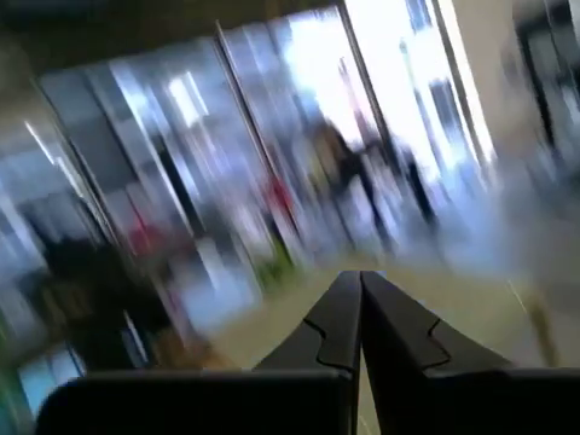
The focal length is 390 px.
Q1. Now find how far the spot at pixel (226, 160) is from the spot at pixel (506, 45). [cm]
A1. ~245 centimetres

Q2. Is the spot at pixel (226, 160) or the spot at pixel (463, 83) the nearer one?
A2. The spot at pixel (226, 160)

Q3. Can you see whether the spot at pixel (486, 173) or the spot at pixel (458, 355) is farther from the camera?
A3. The spot at pixel (486, 173)

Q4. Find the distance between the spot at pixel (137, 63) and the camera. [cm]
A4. ~249 centimetres

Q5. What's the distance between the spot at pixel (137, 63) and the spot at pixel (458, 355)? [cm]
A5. ~278 centimetres

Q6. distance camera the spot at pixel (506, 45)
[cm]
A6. ~304 centimetres

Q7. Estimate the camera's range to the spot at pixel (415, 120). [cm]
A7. ~315 centimetres

